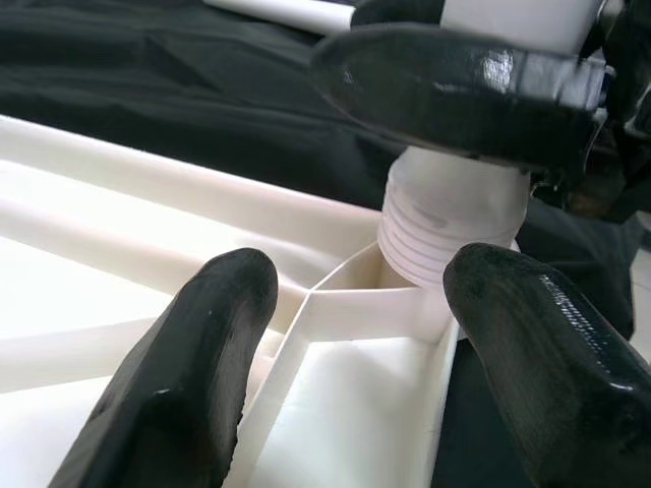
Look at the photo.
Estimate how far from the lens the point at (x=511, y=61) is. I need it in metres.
0.077 meters
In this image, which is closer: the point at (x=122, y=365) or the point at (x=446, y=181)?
the point at (x=122, y=365)
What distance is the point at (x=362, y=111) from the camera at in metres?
0.090 meters
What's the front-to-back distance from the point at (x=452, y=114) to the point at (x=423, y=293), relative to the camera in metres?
0.084 meters
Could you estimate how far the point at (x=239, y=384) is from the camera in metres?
0.073 meters
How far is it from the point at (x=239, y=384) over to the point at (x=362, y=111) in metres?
0.061 meters
